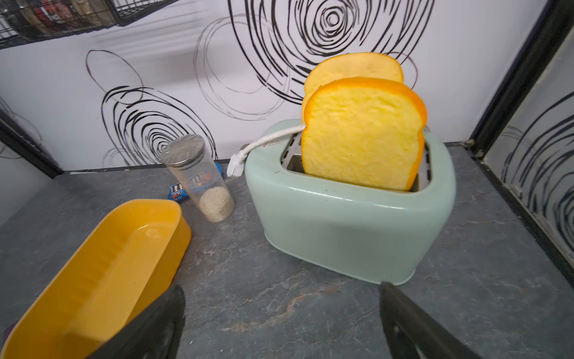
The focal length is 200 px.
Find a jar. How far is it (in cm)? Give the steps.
Pixel: (202, 183)
Opposite edges: (174, 140), (231, 212)
Size in pixels = √((231 − 174)² + (212 − 140)²) = 92 px
Actual size ≈ 16.1 cm
Distance from the camera = focal length × actual size / size in pixels = 200 × 16.1 / 92 = 35.0 cm
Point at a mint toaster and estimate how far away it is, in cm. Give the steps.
Pixel: (342, 229)
Opposite edges: (258, 215), (454, 203)
Size in pixels = √((454 − 258)² + (215 − 203)²) = 196 px
Actual size ≈ 20.9 cm
Distance from the camera = focal length × actual size / size in pixels = 200 × 20.9 / 196 = 21.3 cm
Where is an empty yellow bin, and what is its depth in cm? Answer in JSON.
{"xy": [93, 263], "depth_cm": 34.6}
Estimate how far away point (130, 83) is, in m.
0.460
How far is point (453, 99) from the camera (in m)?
0.392
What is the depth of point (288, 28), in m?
0.351
